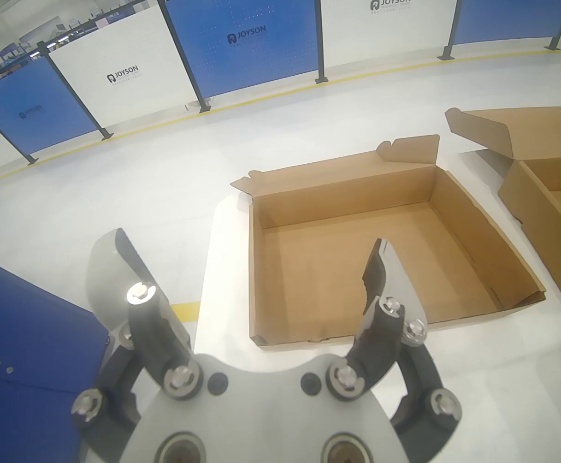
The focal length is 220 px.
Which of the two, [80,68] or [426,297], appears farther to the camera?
[80,68]

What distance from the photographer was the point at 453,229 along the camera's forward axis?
0.345 m

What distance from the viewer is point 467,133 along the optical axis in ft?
1.501

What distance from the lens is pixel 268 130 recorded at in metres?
2.160

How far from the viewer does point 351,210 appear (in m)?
0.402

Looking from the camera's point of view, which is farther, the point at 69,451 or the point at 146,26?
the point at 146,26

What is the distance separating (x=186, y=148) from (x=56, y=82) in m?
1.893

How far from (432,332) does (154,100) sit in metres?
3.451

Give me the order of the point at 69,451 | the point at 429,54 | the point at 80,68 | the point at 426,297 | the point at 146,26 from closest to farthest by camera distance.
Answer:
1. the point at 426,297
2. the point at 69,451
3. the point at 146,26
4. the point at 80,68
5. the point at 429,54

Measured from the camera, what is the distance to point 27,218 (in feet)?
6.520

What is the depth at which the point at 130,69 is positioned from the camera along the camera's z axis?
91.00 inches

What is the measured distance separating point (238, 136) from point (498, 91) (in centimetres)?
249.4

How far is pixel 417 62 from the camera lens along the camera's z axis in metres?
2.558

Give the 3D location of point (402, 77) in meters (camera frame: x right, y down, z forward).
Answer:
(1.337, -1.678, 2.376)

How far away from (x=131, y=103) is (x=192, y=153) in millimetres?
1414

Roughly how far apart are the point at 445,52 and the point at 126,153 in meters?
3.931

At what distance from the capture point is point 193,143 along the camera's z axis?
7.427 feet

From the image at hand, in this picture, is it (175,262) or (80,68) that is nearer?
(175,262)

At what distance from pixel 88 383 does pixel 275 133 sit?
86.04 inches

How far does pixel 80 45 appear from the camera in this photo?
6.642 feet

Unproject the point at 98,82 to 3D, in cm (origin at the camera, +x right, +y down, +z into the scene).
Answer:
(-215.1, -176.9, 234.0)

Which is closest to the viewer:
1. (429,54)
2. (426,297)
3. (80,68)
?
(426,297)

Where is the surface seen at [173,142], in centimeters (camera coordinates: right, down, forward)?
(-119.3, -99.7, 236.9)
